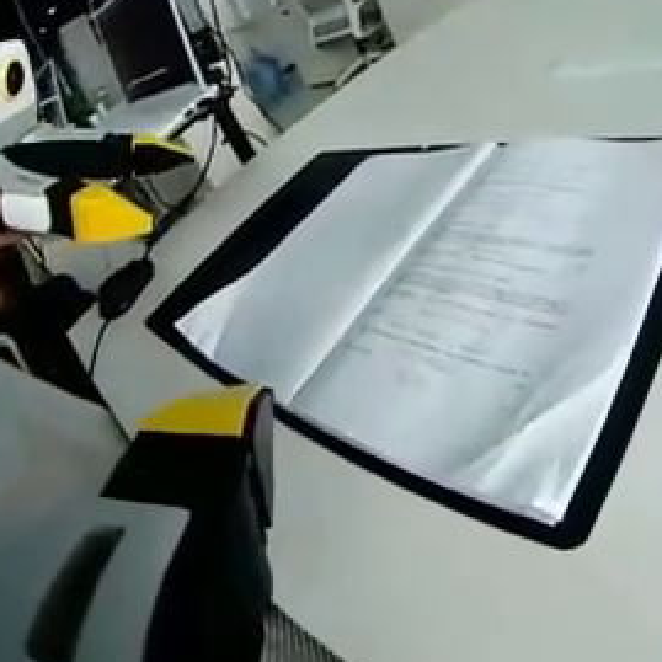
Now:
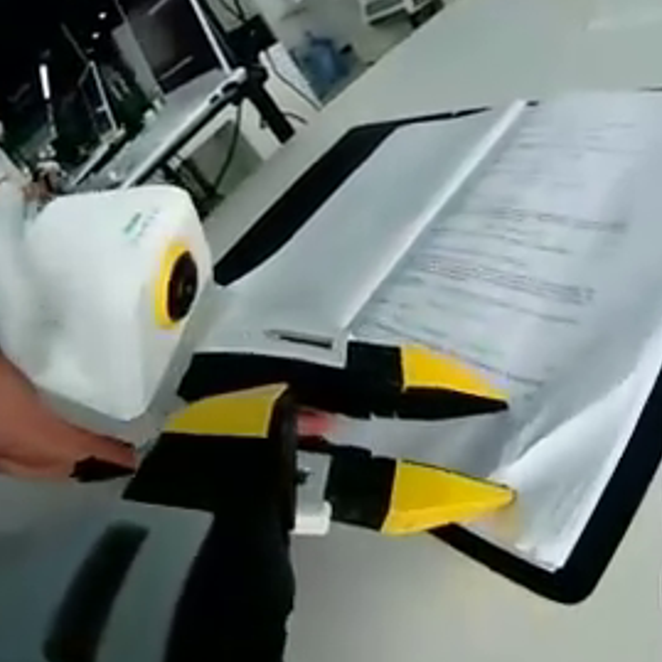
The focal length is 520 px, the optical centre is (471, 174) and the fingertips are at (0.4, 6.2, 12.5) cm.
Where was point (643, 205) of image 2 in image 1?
[606, 236]
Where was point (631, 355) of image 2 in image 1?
[605, 355]
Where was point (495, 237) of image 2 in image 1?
[477, 258]
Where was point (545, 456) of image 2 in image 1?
[536, 434]
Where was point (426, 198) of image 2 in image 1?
[409, 223]
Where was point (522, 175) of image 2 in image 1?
[498, 207]
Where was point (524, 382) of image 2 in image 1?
[514, 374]
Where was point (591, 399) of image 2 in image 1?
[575, 388]
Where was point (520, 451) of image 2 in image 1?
[515, 430]
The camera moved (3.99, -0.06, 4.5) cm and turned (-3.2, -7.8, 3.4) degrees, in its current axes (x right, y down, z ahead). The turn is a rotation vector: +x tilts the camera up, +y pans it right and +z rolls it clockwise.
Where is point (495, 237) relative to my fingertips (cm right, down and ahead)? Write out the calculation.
Match in image 1: (477, 258)
Lens distortion: small
Corrected for the turn = (477, 258) rotated by (3.2, 7.8, -3.4) degrees = (552, 227)
Disparity in x = 552 − 495 = 57 px
Pixels from centre = 552 − 471 = 81 px
Depth = (focal length × move right − pixels from centre × move ahead) / disparity = (520 × 3.99 − 81 × 4.5) / 57 = (2074.8 − 364.5) / 57 = 1710.3 / 57 = 30.0 cm
Right of the camera = (x − centre x) × depth / focal length = (495 − 471) × 30.0 / 520 = 1.4 cm
Down from the camera = (y − centre y) × depth / focal length = (237 − 174) × 30.0 / 520 = 3.6 cm
Offset = (right, down, depth) − fingertips = (1.4, 3.6, 30.0) − (0.4, 6.2, 12.5) = (1.0, -2.6, 17.5) cm
Between the fingers? no
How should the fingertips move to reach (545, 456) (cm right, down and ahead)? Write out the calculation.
Match in image 1: (536, 434)
Lens distortion: large, but it has little effect on this depth
Corrected for the turn = (536, 434) rotated by (3.2, 7.8, -3.4) degrees = (622, 399)
Disparity in x = 622 − 545 = 77 px
Pixels from centre = 622 − 471 = 151 px
Depth = (focal length × move right − pixels from centre × move ahead) / disparity = (520 × 3.99 − 151 × 4.5) / 77 = (2074.8 − 679.5) / 77 = 1395.3 / 77 = 18.1 cm
Right of the camera ≈ 2.9 cm
Down from the camera ≈ 11.1 cm
Offset = (right, down, depth) − fingertips = (2.9, 11.1, 18.1) − (0.4, 6.2, 12.5) = (2.5, 4.9, 5.6) cm
Between the fingers? no
